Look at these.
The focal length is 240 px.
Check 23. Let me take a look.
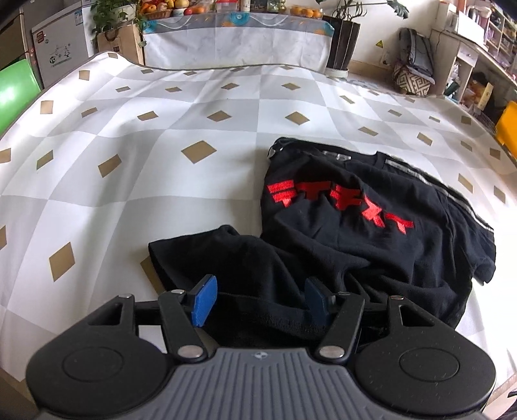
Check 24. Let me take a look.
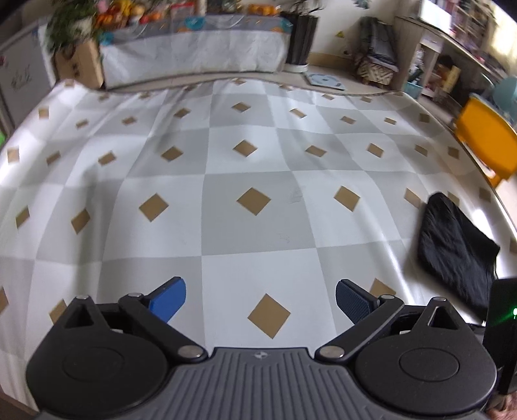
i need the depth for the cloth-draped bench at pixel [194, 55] Maybe 120.0 cm.
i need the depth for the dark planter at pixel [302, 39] It's 124.4 cm away.
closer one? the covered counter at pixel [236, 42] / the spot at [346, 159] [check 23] The spot at [346, 159].
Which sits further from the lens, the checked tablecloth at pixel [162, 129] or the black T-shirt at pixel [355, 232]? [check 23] Probably the checked tablecloth.
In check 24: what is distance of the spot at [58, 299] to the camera Maybe 27.8 cm.
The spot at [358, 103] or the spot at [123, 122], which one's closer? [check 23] The spot at [123, 122], I think.
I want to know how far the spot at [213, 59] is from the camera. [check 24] Around 125.4 cm.
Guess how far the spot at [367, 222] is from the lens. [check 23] It's roughly 25.3 cm from the lens.
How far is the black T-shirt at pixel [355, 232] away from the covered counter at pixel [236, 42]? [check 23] 152.2 cm
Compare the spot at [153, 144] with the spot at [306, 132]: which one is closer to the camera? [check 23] That would be the spot at [153, 144].
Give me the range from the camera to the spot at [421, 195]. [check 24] I'd say 45.8 cm.
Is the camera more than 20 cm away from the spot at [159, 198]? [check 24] yes
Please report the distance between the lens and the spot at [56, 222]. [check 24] Depth: 34.9 cm.
